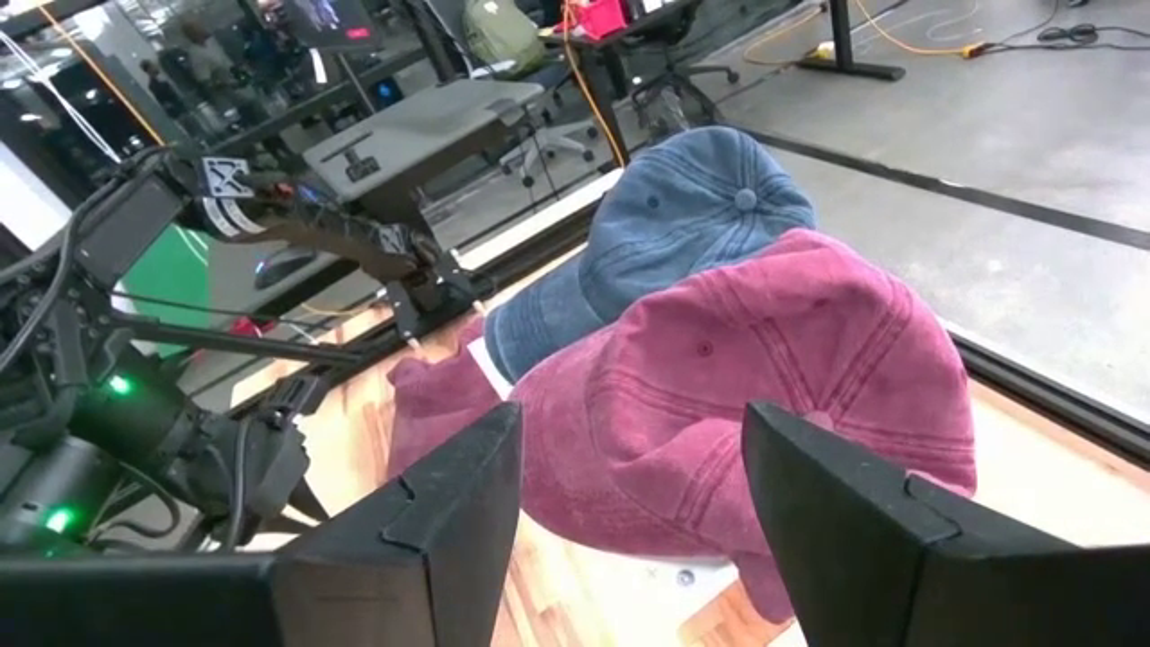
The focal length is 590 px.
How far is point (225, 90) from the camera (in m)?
3.44
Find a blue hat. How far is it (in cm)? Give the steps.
Location: (705, 200)
Edge pixels: (490, 312), (778, 164)
Size in the image = √((778 - 490)² + (312 - 164)²) = 324 px
Physical size ≈ 24.4 cm
Depth = focal length · physical size / size in the image = 590 · 24.4 / 324 = 44.4 cm
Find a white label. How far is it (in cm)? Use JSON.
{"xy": [212, 212], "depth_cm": 50.5}
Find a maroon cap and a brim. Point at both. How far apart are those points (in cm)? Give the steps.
Maroon cap: pixel (793, 329), depth ≈ 29.9 cm
Brim: pixel (545, 320), depth ≈ 42.4 cm
Difference in the image plane ≈ 13.6 cm
Depth difference = 42.4 - 29.9 = 12.5 cm
Total distance = √(difference in the image plane² + depth difference²) = √(13.6² + 12.5²) = 18.5 cm
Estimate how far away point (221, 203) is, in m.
0.50
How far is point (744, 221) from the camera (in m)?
0.41
